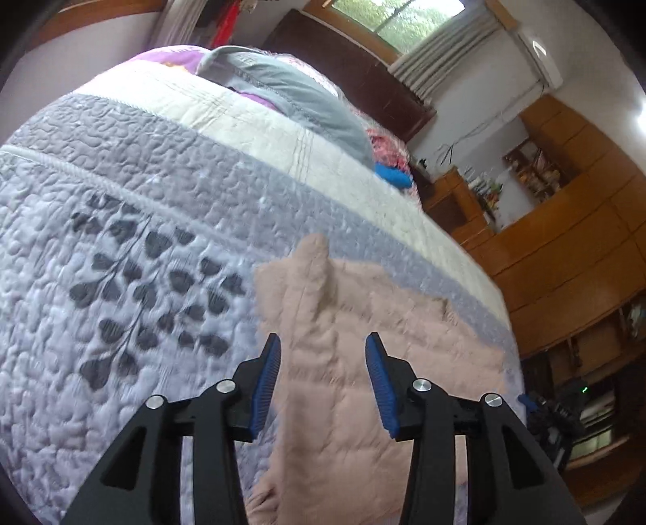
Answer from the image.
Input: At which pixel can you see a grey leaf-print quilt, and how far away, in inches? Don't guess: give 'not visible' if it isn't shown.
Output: <121, 282>, 5.8 in
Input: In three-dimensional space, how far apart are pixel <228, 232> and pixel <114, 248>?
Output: 4.5 in
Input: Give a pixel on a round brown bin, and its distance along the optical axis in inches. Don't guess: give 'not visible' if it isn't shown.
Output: not visible
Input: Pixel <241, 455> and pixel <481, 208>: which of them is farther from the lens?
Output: pixel <481, 208>
